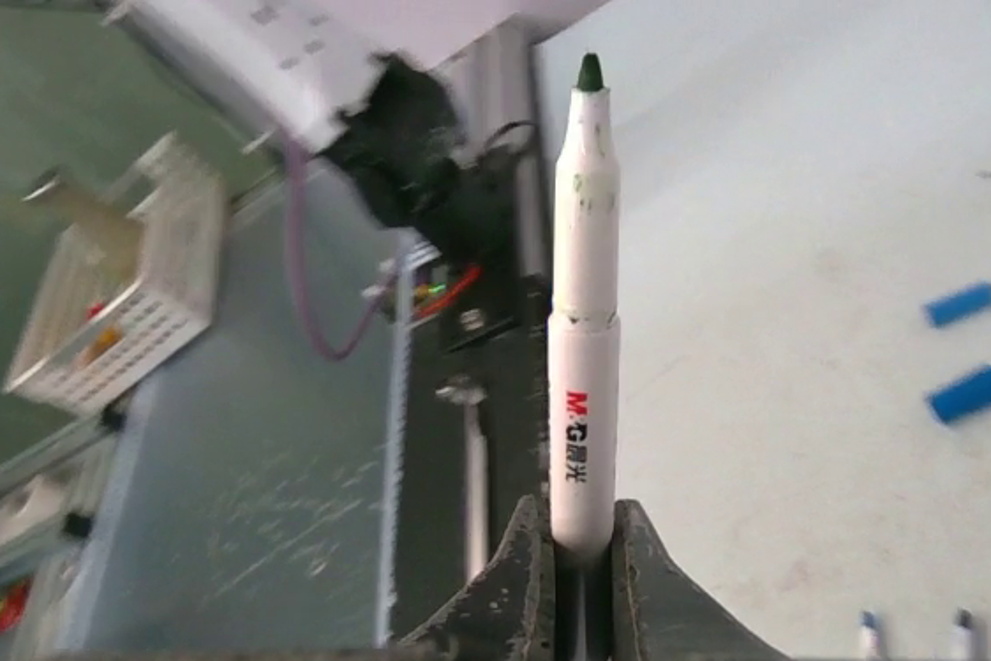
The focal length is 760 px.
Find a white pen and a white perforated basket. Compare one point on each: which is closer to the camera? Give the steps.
White pen: at (586, 193), depth ≈ 9.1 cm
White perforated basket: at (156, 312), depth ≈ 74.6 cm
Depths: 9.1 < 74.6
Closer: white pen
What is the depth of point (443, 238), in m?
0.542
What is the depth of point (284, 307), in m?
0.715
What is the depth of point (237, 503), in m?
0.602
